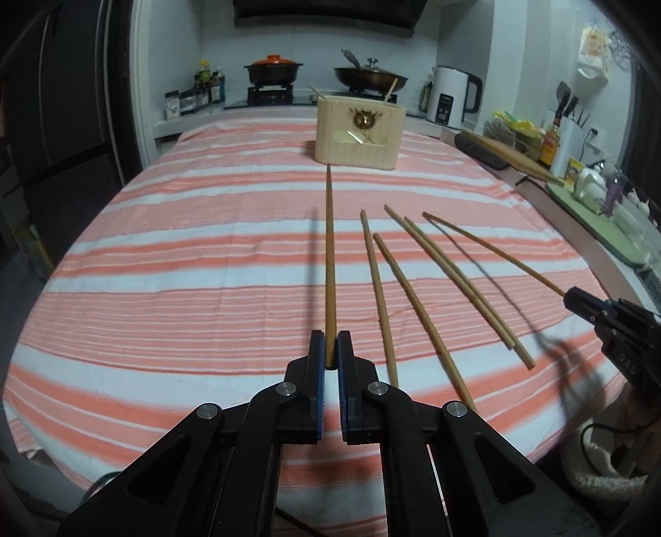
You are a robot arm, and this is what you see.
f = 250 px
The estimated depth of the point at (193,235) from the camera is 26.5 cm.
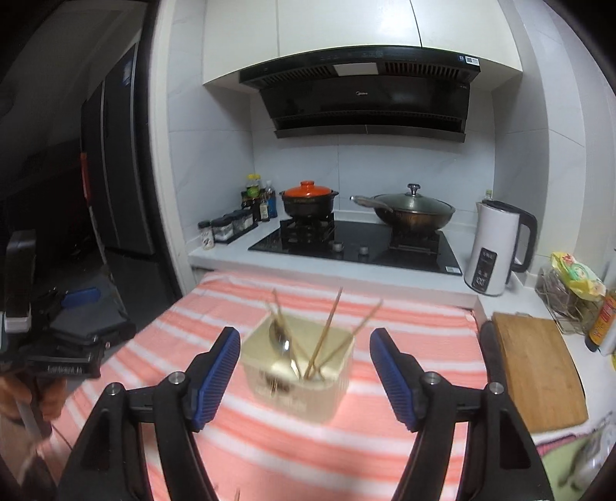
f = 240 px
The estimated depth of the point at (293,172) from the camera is 118.5 cm.
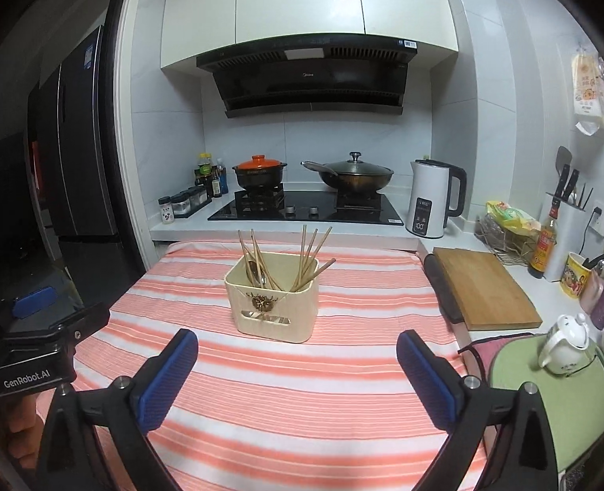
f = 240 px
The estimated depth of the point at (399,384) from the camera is 33.9 cm.
